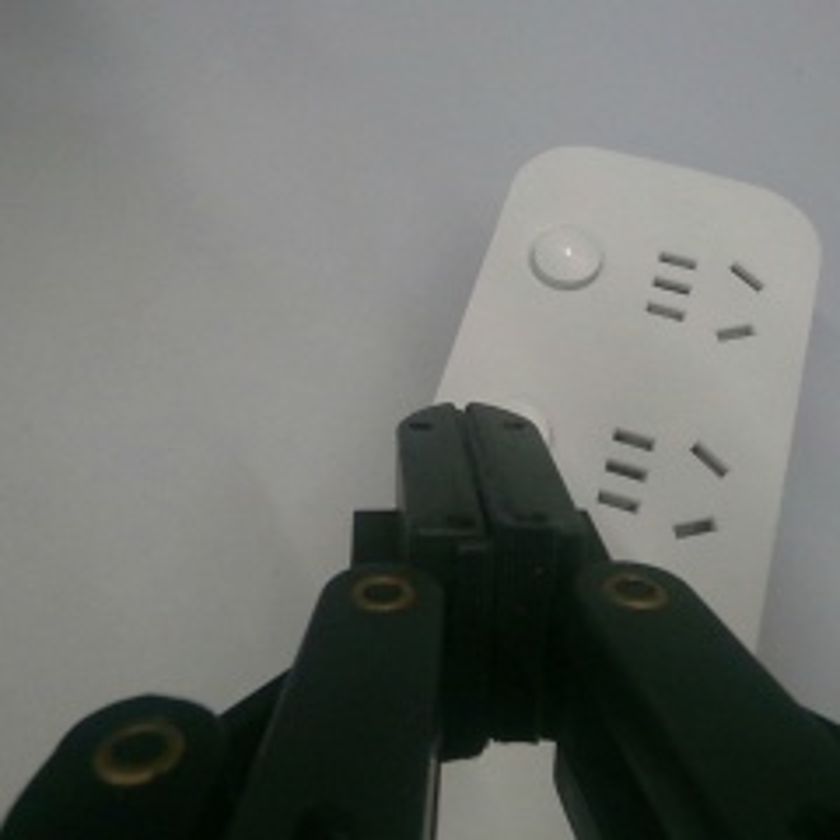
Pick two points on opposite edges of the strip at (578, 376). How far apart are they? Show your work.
Real size ≈ 6.7 cm
Opposite edges: (451, 349), (793, 422)
Size in the image = √((793 - 451)² + (422 - 349)²) = 350 px
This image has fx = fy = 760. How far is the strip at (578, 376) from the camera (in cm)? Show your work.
Distance = focal length · real size / size in the image = 760 · 6.7 / 350 = 14.5 cm
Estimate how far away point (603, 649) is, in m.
0.062
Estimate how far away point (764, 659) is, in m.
0.159
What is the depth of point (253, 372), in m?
0.190
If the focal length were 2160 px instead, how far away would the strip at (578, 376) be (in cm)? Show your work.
Distance = focal length · real size / size in the image = 2160 · 6.7 / 350 = 41.3 cm
